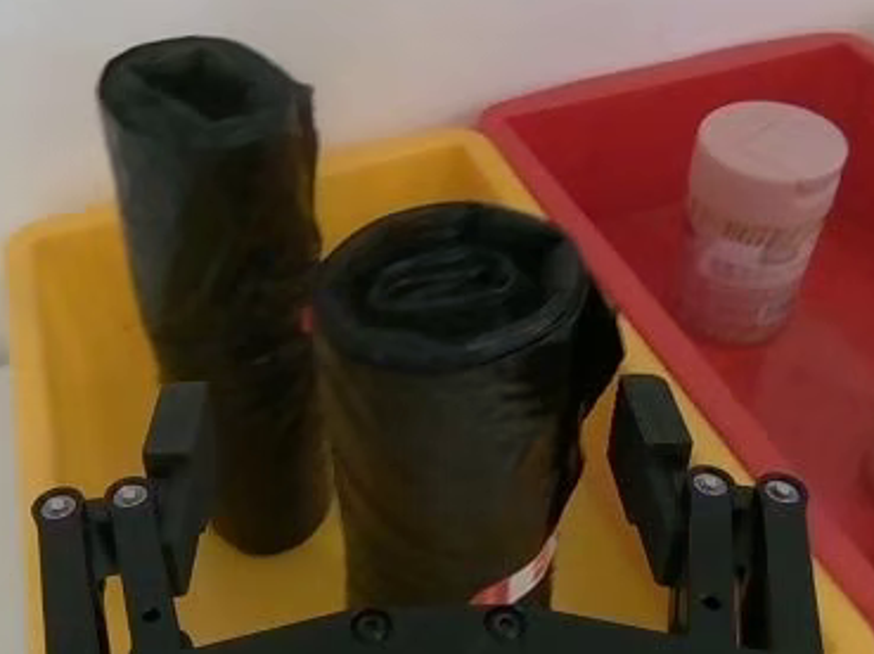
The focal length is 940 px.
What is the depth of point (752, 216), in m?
0.332
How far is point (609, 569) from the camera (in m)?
0.301
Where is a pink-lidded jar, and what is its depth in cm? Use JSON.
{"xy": [763, 174], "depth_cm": 32.2}
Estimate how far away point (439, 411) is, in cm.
15.2
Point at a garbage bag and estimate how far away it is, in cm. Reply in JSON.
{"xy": [211, 143], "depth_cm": 20.3}
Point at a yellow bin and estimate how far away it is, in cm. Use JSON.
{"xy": [86, 373], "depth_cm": 35.1}
